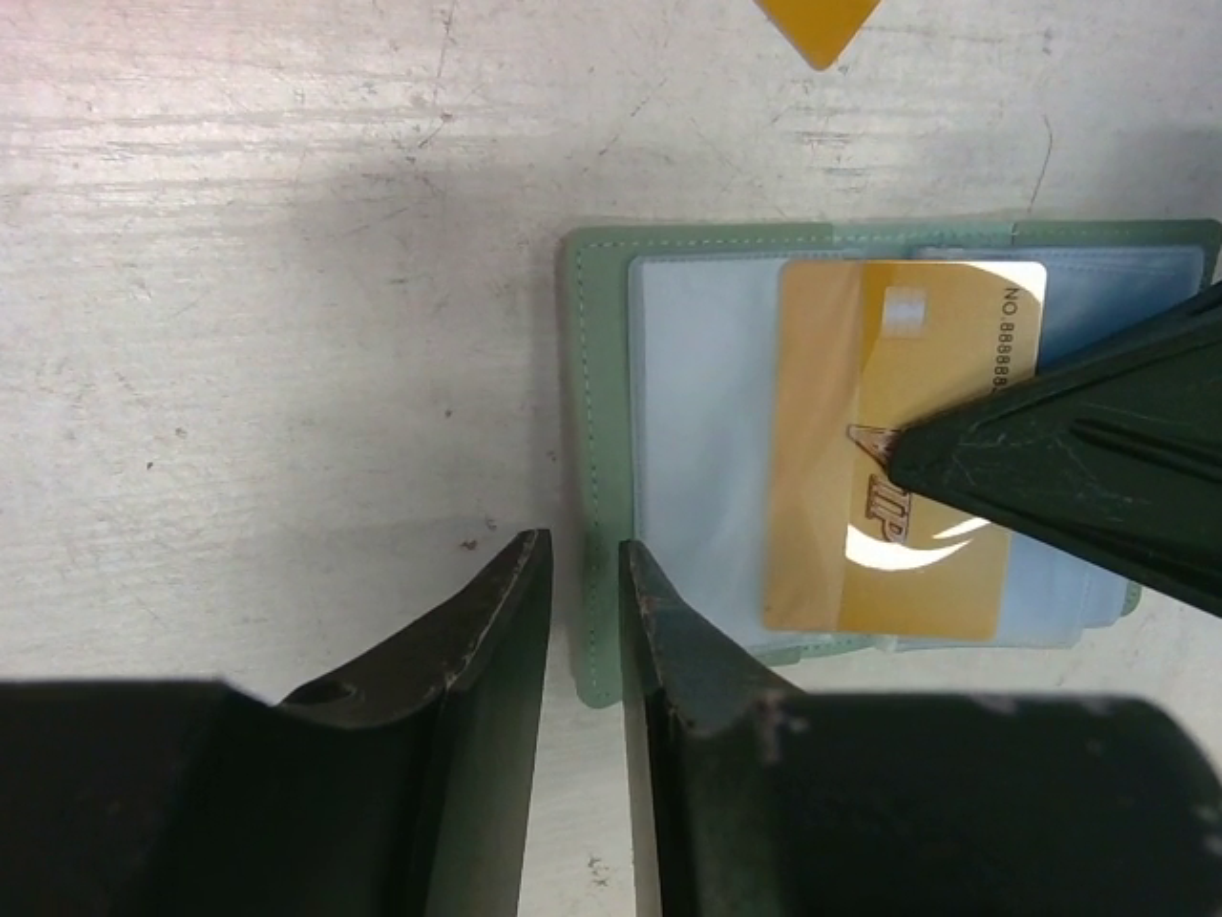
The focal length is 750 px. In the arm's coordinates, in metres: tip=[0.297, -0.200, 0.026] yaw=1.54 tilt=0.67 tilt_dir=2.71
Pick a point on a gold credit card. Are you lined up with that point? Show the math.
Gold credit card: at (888, 342)
Where the gripper would land if lowered vertically: (565, 529)
Error right in the picture ≈ 0.068 m
Error up in the picture ≈ 0.039 m
Picture right, in the arm's axes = (cos(yaw), sin(yaw)) = (cos(1.54), sin(1.54)) = (0.031, 1.000)
Picture up, in the arm's axes = (-sin(yaw), cos(yaw)) = (-1.000, 0.031)
Move = error right * picture right + error up * picture up = 0.068 * (0.031, 1.000) + 0.039 * (-1.000, 0.031) = (-0.037, 0.069) m
Target = tip + move = (0.297, -0.200) + (-0.037, 0.069) = (0.260, -0.131) m
Length of the move = sqrt((-0.037)^2 + 0.069^2) = 0.078 m
Lined up (within 0.02 m)? 0.078 >= 0.02, so no
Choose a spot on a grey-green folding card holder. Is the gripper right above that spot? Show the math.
Grey-green folding card holder: at (600, 256)
Where the gripper would land if lowered vertically: (565, 529)
Error right in the picture ≈ 0.007 m
Error up in the picture ≈ 0.056 m
Picture right, in the arm's axes = (cos(yaw), sin(yaw)) = (cos(1.54), sin(1.54)) = (0.031, 1.000)
Picture up, in the arm's axes = (-sin(yaw), cos(yaw)) = (-1.000, 0.031)
Move = error right * picture right + error up * picture up = 0.007 * (0.031, 1.000) + 0.056 * (-1.000, 0.031) = (-0.056, 0.009) m
Target = tip + move = (0.297, -0.200) + (-0.056, 0.009) = (0.241, -0.191) m
Length of the move = sqrt((-0.056)^2 + 0.009^2) = 0.057 m
Lined up (within 0.02 m)? 0.057 >= 0.02, so no
